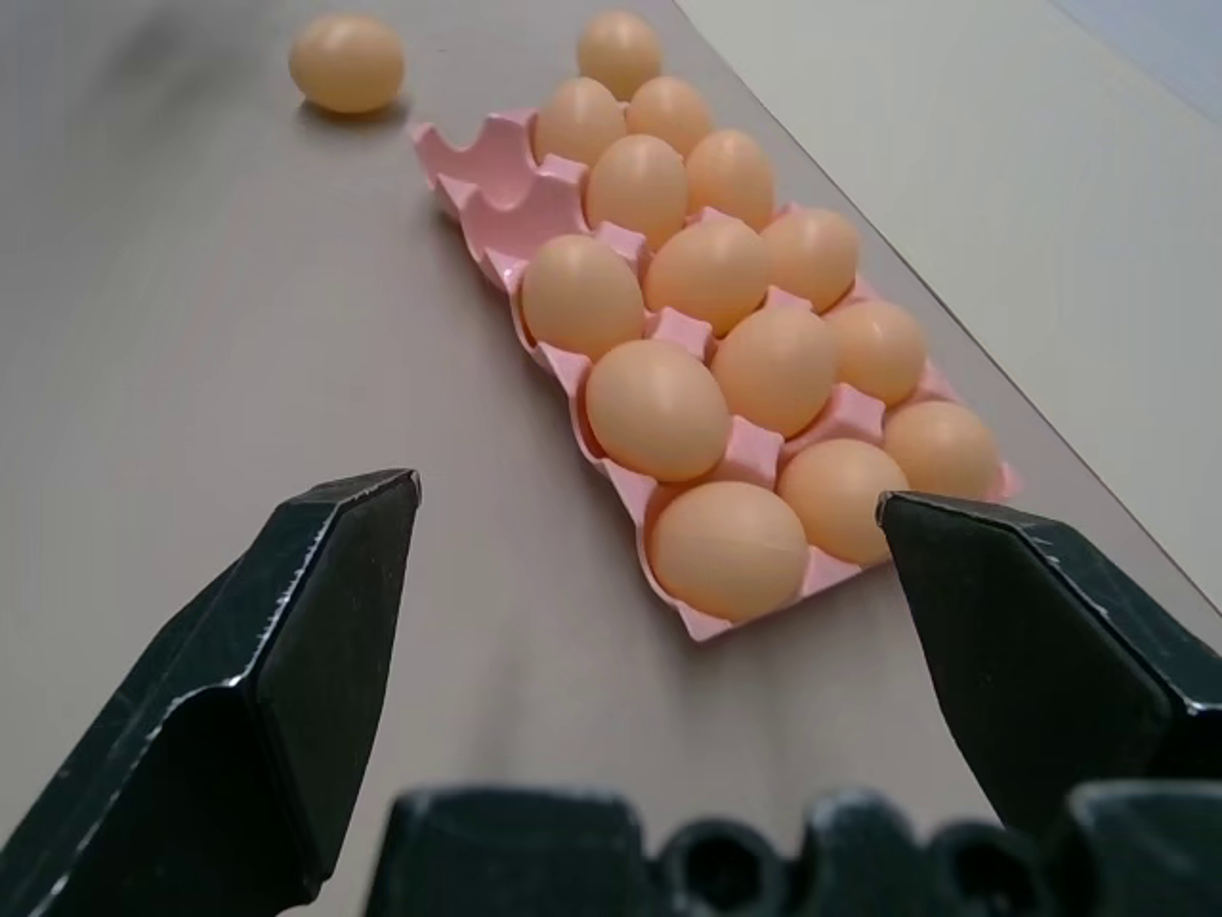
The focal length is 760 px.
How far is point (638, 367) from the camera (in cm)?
22.1
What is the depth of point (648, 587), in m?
0.230
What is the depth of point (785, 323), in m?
0.241
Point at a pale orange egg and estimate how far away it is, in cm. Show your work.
Pixel: (638, 180)
Opposite edges: (590, 170), (686, 203)
Size in the image = sqrt((686 - 590)**2 + (203 - 170)**2) = 102 px
Physical size ~ 3.8 cm
Depth = focal length * physical size / size in the image = 760 * 3.8 / 102 = 28.3 cm
